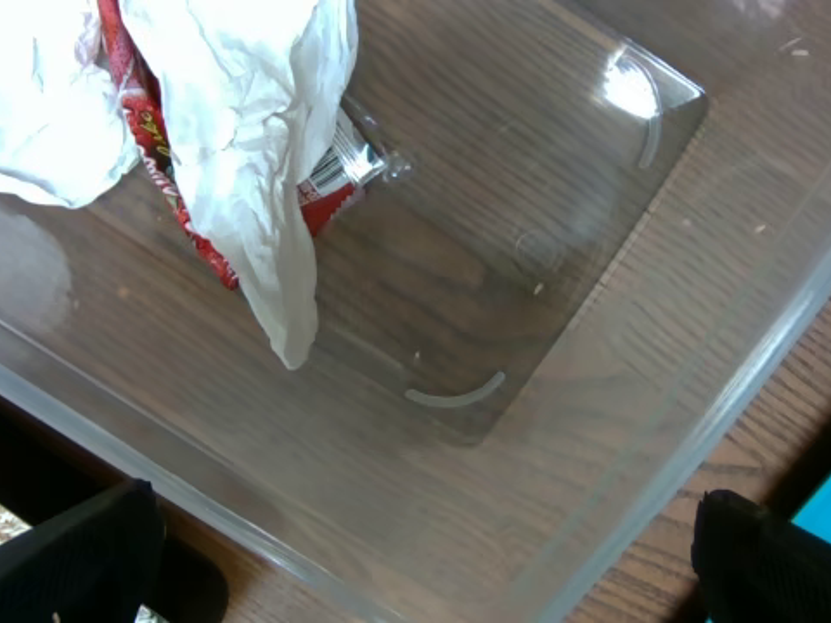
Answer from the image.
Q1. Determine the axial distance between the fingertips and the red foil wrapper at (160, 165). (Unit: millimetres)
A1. I'd say 105 millimetres.

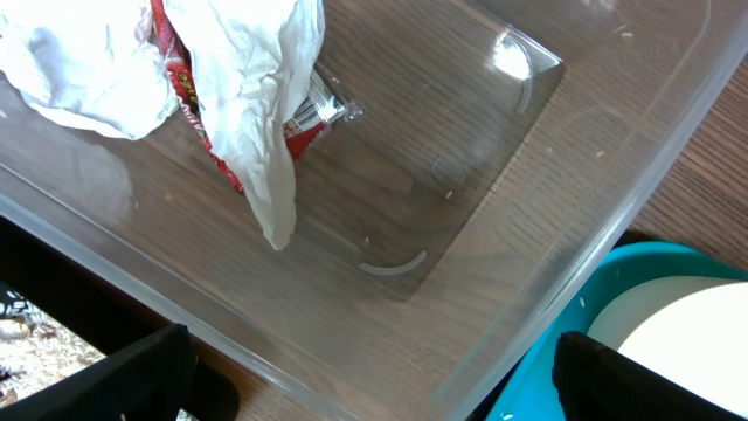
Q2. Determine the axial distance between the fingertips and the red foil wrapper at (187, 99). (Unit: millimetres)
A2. I'd say 108 millimetres.

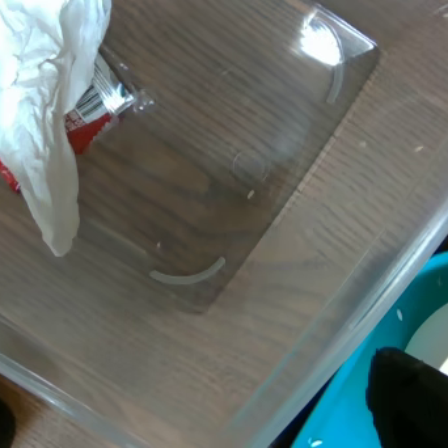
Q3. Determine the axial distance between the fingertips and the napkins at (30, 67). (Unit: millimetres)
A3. I'd say 101 millimetres.

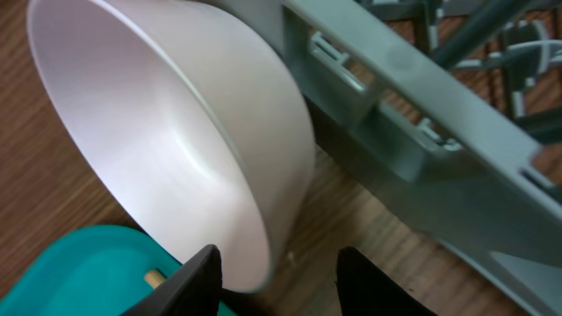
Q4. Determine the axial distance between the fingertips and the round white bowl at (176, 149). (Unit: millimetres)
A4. I'd say 66 millimetres.

